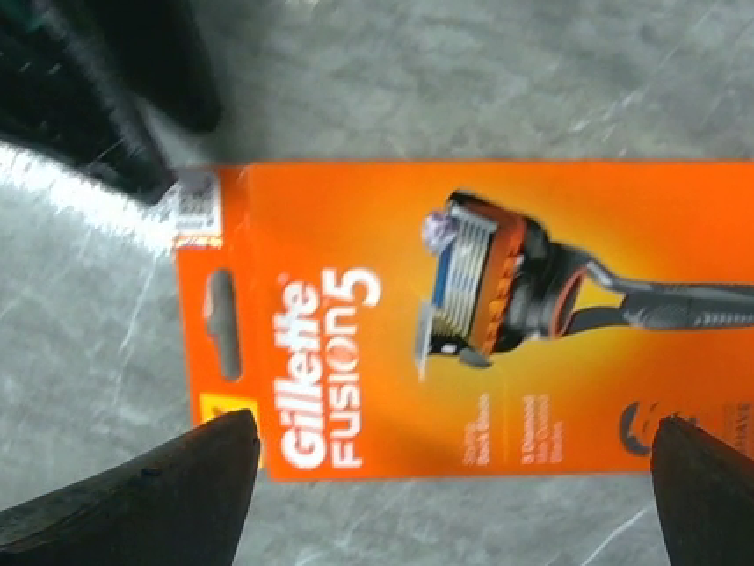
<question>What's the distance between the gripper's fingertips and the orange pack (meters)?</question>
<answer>0.069 m</answer>
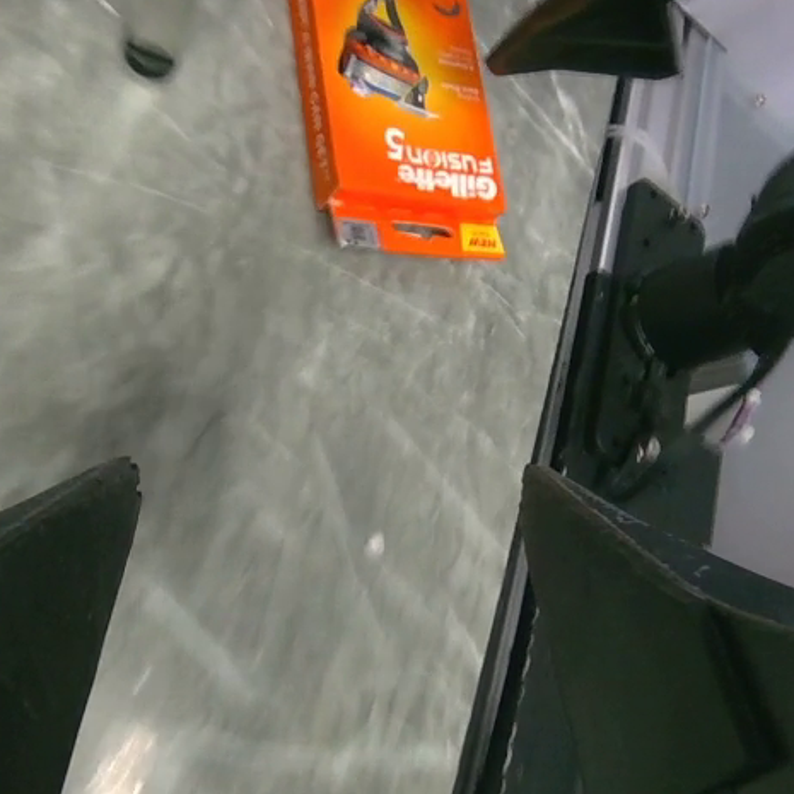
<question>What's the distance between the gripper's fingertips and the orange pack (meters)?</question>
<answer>0.227 m</answer>
